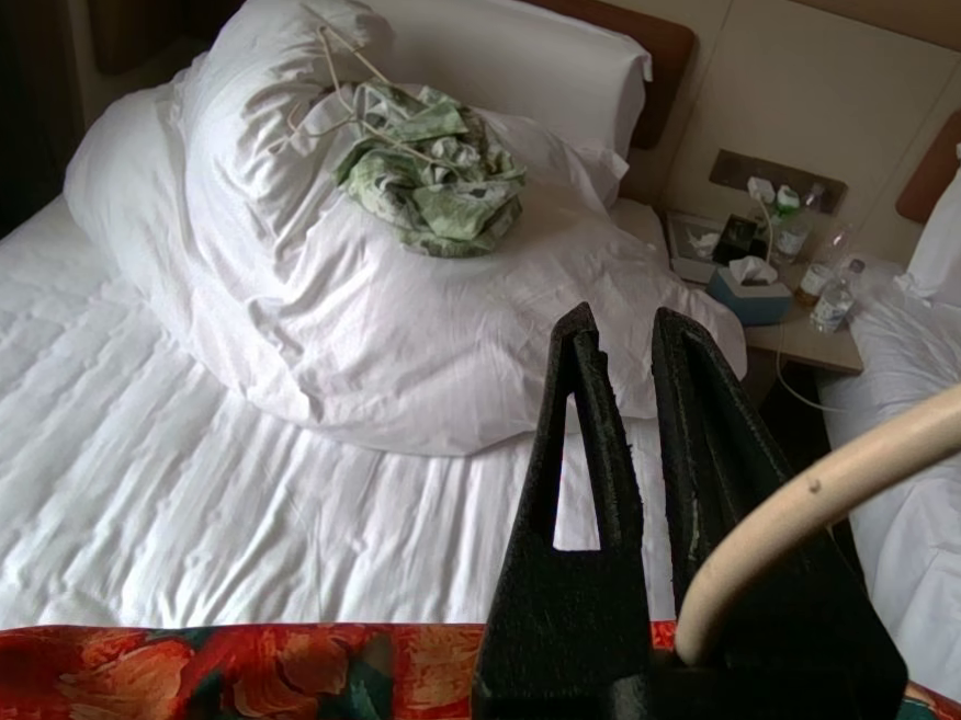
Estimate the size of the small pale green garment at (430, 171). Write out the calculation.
True size ≈ 28.4 cm
Opposite edges: (353, 103), (503, 234)
Size in pixels = √((503 - 353)² + (234 - 103)²) = 199 px
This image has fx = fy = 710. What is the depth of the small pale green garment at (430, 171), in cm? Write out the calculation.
Distance = focal length × true size / size in pixels = 710 × 28.4 / 199 = 101.3 cm
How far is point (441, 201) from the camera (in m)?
0.96
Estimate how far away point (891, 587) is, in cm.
130.9
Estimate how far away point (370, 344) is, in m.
0.97
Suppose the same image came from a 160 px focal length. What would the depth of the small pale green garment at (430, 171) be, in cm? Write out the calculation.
Distance = focal length × true size / size in pixels = 160 × 28.4 / 199 = 22.8 cm
